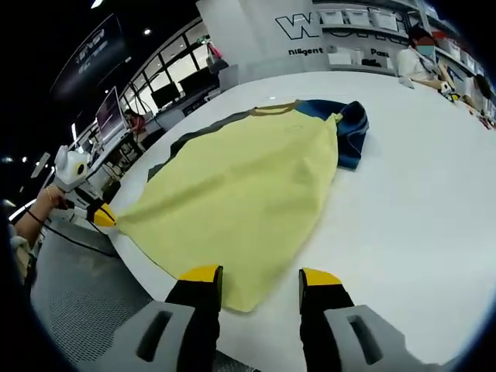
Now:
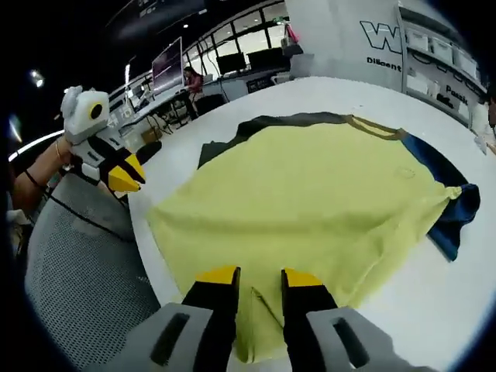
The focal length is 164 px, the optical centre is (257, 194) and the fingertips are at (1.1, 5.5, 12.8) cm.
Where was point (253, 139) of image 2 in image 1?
[179, 153]
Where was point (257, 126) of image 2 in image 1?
[181, 143]
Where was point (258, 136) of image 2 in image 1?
[182, 149]
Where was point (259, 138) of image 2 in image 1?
[183, 151]
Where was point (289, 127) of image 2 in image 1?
[204, 135]
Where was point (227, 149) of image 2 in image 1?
[164, 166]
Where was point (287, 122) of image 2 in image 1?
[204, 131]
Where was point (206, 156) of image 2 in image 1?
[151, 175]
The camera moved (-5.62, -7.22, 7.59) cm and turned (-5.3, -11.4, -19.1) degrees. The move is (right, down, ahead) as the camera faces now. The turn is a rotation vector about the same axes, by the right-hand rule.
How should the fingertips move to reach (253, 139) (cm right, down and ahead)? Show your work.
In image 1: (179, 153)
Lens distortion: too large to triangulate
Estimated depth ~ 27.0 cm
Right of the camera ~ -0.8 cm
Down from the camera ~ -9.5 cm
From the fingertips = (right, down, depth) - fingertips = (-0.8, -9.5, 27.0) - (1.1, 5.5, 12.8) = (-1.9, -15.0, 14.2) cm
Would the fingertips close on that exact spot? no
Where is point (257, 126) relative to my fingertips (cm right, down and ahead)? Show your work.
In image 1: (181, 143)
Lens distortion: too large to triangulate
Estimated depth ~ 28.8 cm
Right of the camera ~ 0.0 cm
Down from the camera ~ -12.6 cm
From the fingertips = (right, down, depth) - fingertips = (0.0, -12.6, 28.8) - (1.1, 5.5, 12.8) = (-1.1, -18.1, 16.0) cm
Would the fingertips close on that exact spot? no
